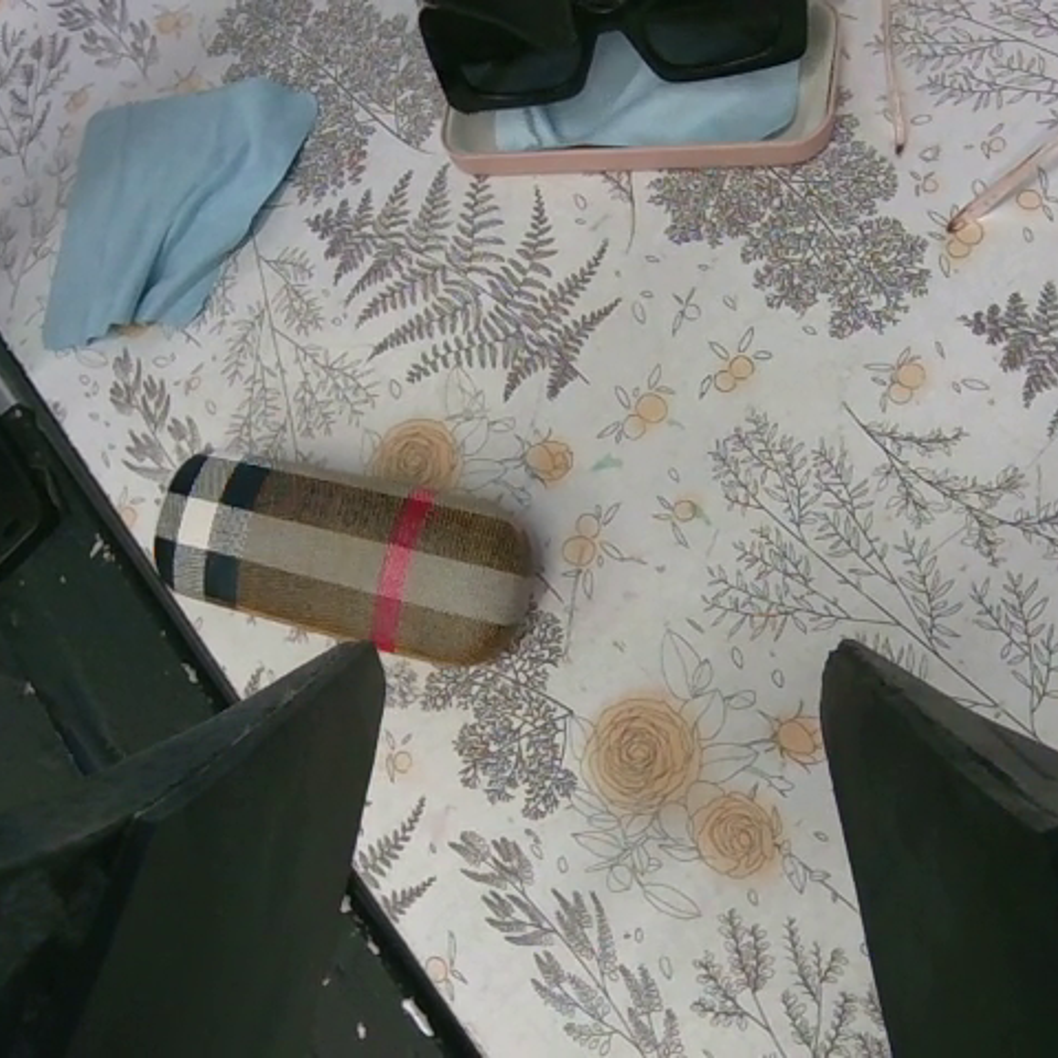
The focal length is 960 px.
Q1. What would you say the width of the plaid case near <389, 563> is? Measure in cm.
A1. 5.7

Q2. What's the depth to the pink case near <803, 137>? Measure in cm.
A2. 36.9

Q3. quick check: the light-blue cloth near <186, 155> or the plaid case near <389, 563> closer to cam?
A3. plaid case

